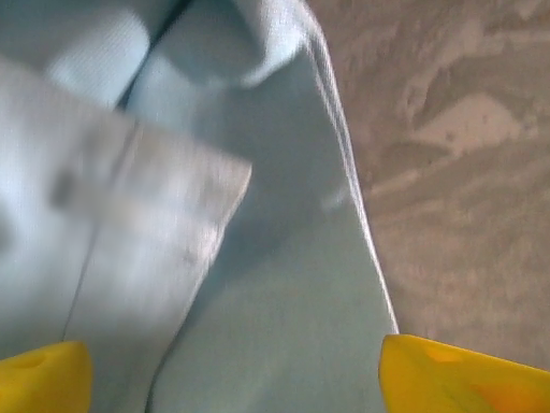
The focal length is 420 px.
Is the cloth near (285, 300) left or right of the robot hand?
Right.

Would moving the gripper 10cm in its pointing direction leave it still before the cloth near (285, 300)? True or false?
False.

